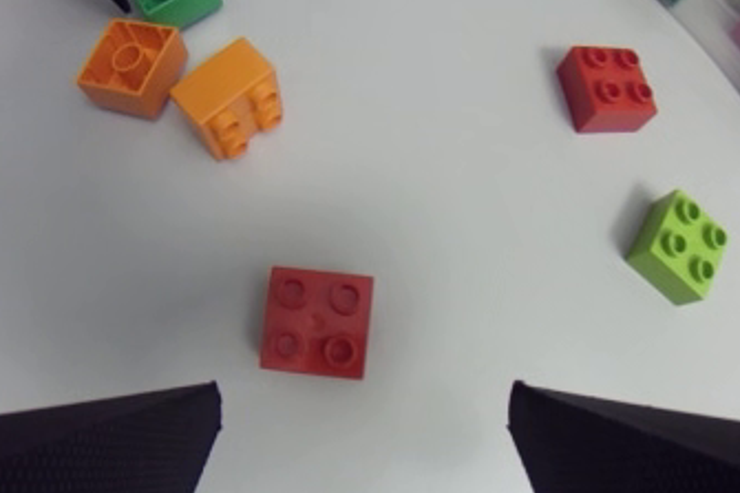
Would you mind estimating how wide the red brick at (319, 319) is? I'd say 3.2 cm.
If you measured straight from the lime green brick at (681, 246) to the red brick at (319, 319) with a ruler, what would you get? roughly 13.2 cm
